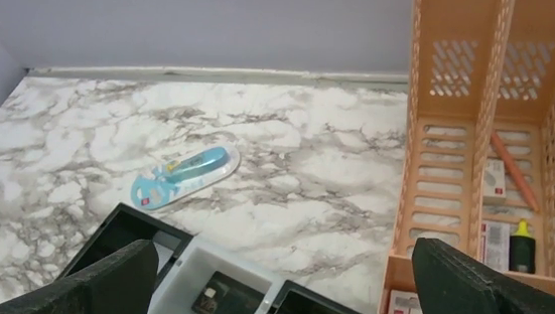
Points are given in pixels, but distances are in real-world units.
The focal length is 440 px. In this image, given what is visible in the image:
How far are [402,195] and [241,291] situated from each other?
21.4cm

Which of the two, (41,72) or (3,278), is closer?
(3,278)

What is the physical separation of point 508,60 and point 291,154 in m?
0.300

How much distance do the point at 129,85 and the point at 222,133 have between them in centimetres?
24.2

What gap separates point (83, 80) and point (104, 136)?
0.181 metres

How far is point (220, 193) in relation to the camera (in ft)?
2.017

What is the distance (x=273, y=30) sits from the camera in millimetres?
704

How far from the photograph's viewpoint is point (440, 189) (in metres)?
0.533

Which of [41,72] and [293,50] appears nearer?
[293,50]

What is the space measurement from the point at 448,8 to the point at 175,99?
1.529 feet

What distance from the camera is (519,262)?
434 millimetres

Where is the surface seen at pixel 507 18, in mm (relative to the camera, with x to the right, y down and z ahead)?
(200, -120, 376)

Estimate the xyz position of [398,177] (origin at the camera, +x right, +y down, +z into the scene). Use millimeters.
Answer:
(159, 27, 563)

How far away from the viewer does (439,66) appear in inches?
20.78

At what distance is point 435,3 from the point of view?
0.468 metres

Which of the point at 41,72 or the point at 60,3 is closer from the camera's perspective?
the point at 60,3

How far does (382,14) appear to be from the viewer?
623 millimetres

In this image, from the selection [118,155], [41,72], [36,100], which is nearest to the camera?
[118,155]

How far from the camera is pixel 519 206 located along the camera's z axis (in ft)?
1.596

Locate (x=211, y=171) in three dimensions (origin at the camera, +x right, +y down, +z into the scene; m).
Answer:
(-0.095, 0.022, 0.640)

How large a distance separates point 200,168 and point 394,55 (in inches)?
13.28

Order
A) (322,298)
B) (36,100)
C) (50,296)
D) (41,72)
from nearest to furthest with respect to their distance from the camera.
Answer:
1. (50,296)
2. (322,298)
3. (36,100)
4. (41,72)

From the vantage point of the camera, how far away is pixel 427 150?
1.879 ft
